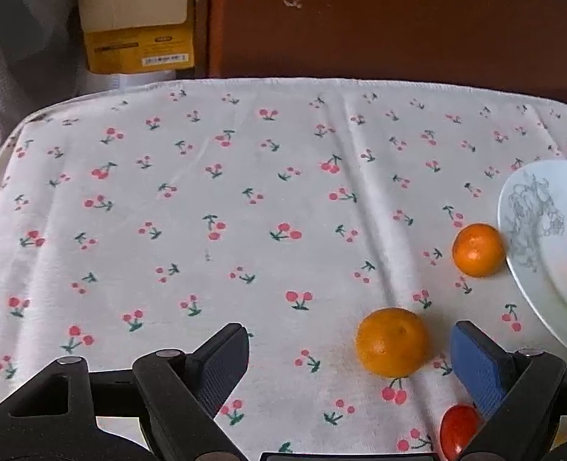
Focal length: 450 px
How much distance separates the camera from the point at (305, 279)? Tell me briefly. 23.9 cm.
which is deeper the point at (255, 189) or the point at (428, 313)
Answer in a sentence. I'd go with the point at (255, 189).
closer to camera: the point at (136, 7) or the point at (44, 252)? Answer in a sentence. The point at (44, 252) is closest.
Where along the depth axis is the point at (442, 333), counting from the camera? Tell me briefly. Maybe 22.2 cm.
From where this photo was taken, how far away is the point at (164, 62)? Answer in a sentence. It's 47.7 cm away.
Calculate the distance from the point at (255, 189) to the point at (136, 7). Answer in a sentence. I'd say 27.7 cm.
